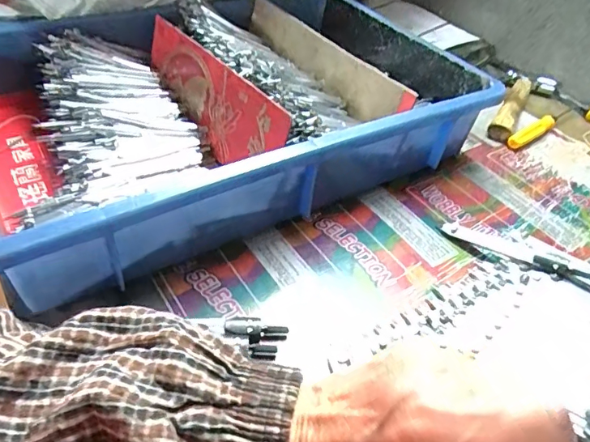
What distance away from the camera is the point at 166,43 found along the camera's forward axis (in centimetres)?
46.6

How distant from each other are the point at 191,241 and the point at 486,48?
48.6 cm

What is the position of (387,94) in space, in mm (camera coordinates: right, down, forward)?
(80, -109, 414)

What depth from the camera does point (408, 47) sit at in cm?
49.6

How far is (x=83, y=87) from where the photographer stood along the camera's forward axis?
1.407ft

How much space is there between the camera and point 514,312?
318mm

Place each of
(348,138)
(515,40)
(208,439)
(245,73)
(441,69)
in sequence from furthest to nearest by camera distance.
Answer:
1. (515,40)
2. (441,69)
3. (245,73)
4. (348,138)
5. (208,439)

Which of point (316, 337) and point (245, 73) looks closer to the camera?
point (316, 337)

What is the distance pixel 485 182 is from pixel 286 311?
0.805 feet

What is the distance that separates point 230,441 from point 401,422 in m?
0.067

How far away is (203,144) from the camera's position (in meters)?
0.435

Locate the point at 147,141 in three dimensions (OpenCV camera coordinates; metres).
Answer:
(-0.126, -0.068, 0.411)

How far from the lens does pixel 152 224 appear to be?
296 millimetres

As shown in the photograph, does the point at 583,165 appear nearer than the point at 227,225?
No

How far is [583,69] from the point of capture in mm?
563

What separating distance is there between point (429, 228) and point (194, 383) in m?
0.263

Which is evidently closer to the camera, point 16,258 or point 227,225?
point 16,258

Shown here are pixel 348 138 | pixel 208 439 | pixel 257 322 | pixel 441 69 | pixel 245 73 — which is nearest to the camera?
pixel 208 439

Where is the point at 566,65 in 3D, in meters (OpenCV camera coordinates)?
(0.325, -0.187, 0.578)

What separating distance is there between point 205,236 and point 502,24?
1.688 ft

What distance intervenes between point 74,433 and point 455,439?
140 mm

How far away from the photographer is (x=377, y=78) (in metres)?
0.422

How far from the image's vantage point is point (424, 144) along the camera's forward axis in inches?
16.79
